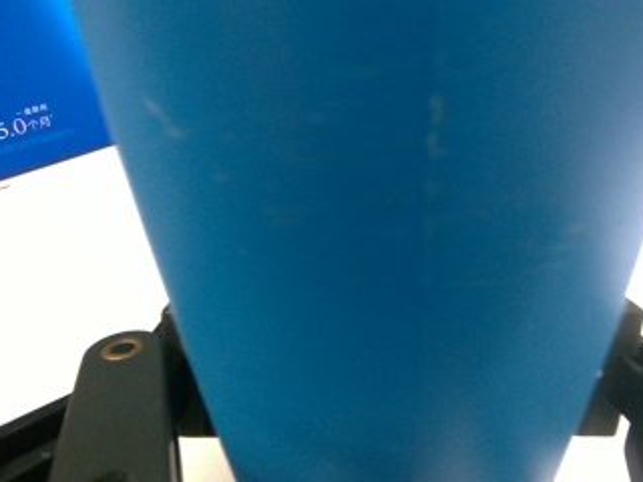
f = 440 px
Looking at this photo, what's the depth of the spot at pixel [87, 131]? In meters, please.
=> approximately 0.315 metres
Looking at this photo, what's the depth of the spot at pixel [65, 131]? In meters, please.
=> approximately 0.306 metres
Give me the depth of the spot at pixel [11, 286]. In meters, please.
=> approximately 0.208 metres
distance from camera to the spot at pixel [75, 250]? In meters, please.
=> approximately 0.227 metres
